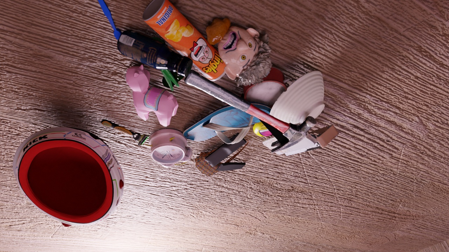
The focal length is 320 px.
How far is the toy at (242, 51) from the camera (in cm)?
70.8
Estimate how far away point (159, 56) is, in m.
0.652
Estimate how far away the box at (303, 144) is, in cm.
94.2
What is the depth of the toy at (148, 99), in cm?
79.1
